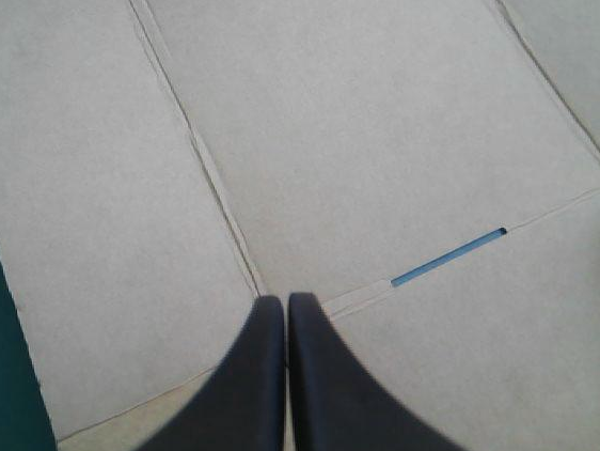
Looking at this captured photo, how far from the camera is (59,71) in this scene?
0.915 feet

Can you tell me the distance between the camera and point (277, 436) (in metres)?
0.07

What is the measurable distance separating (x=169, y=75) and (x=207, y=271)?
0.11 metres

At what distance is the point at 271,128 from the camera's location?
27.1 cm

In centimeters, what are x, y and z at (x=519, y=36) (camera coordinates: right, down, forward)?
(11.6, -10.0, 28.1)

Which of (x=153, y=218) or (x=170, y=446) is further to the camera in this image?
(x=153, y=218)

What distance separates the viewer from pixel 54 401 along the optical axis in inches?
9.62

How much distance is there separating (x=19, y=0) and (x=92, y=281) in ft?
0.55

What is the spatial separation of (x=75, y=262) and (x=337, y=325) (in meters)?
0.13

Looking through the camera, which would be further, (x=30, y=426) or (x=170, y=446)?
(x=30, y=426)

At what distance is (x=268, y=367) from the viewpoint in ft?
0.29

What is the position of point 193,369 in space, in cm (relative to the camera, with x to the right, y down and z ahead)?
(-4.9, 6.6, 24.6)

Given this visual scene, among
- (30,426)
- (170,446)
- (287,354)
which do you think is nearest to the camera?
(170,446)

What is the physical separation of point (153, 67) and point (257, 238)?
11.0 centimetres

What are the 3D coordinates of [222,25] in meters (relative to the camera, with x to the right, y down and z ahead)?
(-0.042, -0.110, 0.282)

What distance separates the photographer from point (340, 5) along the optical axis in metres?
0.28

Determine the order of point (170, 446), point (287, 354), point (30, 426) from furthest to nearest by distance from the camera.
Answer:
1. point (30, 426)
2. point (287, 354)
3. point (170, 446)

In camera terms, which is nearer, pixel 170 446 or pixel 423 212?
pixel 170 446

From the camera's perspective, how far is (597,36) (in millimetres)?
278

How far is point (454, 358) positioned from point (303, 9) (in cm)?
19.4

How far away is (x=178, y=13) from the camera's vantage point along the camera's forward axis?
28.5 cm

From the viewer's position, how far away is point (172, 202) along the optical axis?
0.864 feet

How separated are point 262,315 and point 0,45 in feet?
0.87
